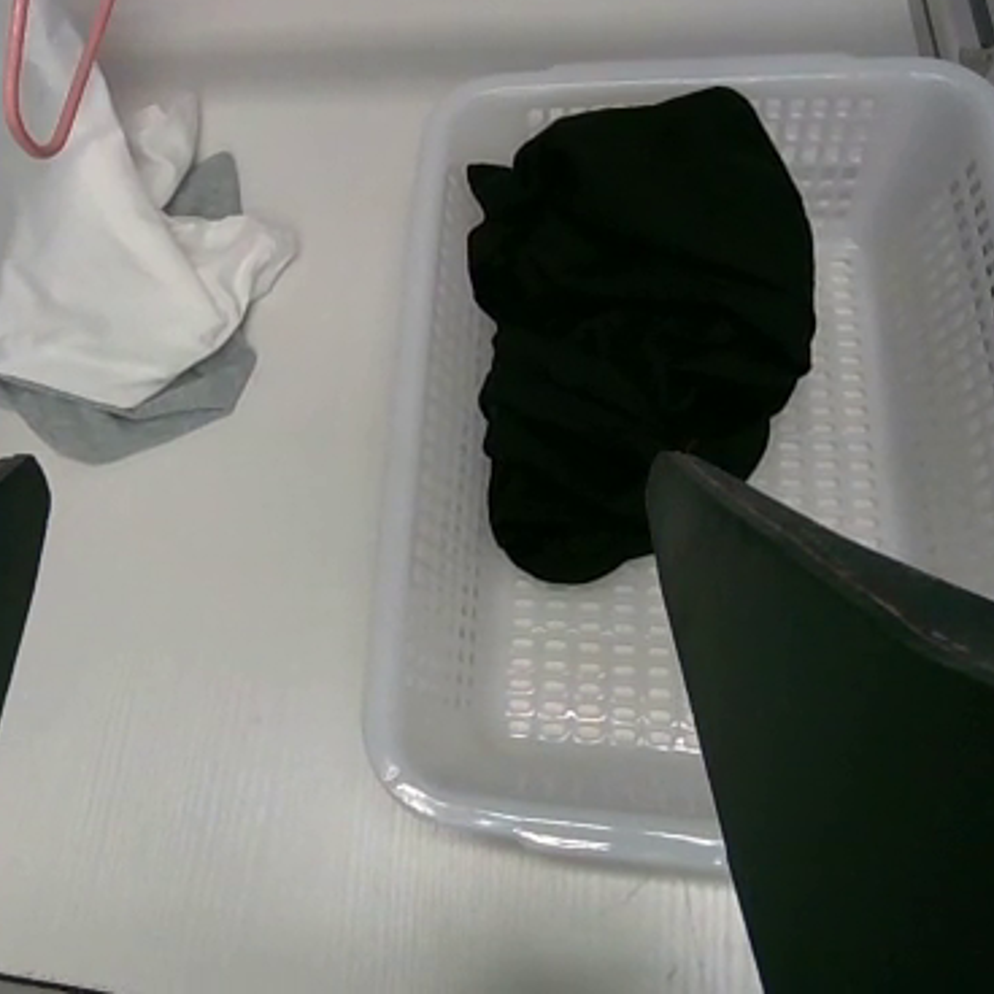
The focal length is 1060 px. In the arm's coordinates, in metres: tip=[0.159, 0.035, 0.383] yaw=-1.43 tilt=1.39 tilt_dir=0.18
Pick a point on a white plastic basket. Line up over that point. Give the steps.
White plastic basket: pixel (525, 703)
Going straight down, the gripper lands at: (497, 775)
Gap right in the image ≈ 0.011 m
Gap up in the image ≈ 0.041 m
Image right, in the arm's axes = (cos(yaw), sin(yaw)) = (cos(-1.43), sin(-1.43)) = (0.140, -0.990)
Image up, in the arm's axes = (-sin(yaw), cos(yaw)) = (0.990, 0.140)
Move = gap right × image right + gap up × image up = 0.011 × (0.140, -0.990) + 0.041 × (0.990, 0.140) = (0.042, -0.005) m
New position = tip + move = (0.159, 0.035) + (0.042, -0.005) = (0.201, 0.030) m
Distance to move = √(0.042² + (-0.005)²) = 0.042 m
Lined up before the move (within 0.02 m)? 0.042 ≥ 0.02, so no
